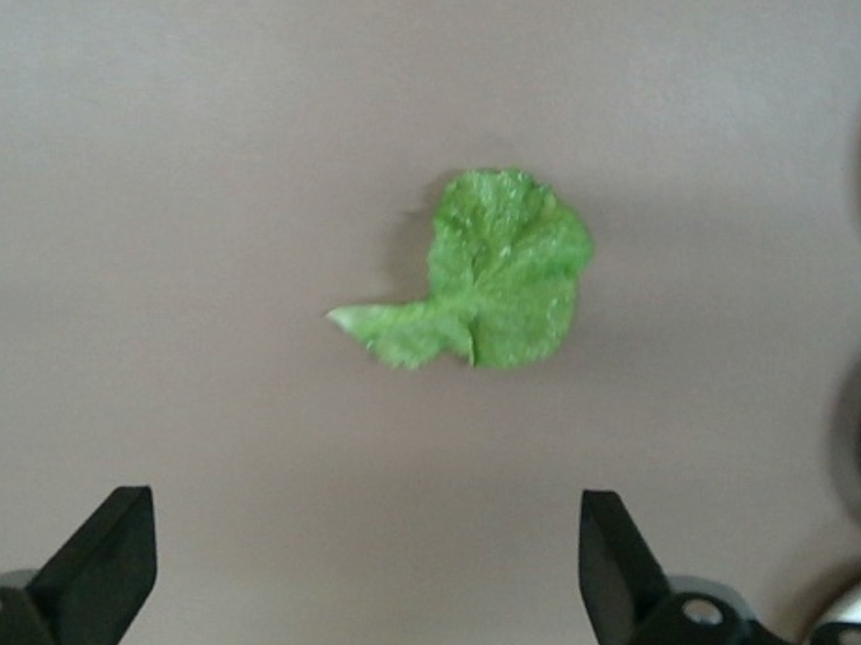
The three-part move needed to put the fingertips on the lettuce is 7.3 cm right, 4.2 cm up and 30.2 cm forward.
